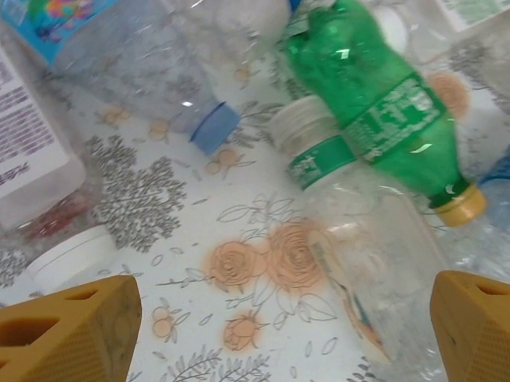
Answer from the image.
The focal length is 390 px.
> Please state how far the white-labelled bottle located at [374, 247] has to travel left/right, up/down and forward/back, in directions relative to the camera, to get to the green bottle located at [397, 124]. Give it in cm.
1.9 cm to the right, 6.5 cm up, 2.2 cm forward
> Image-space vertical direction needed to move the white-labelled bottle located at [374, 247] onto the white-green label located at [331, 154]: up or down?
Up
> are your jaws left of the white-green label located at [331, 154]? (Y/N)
Y
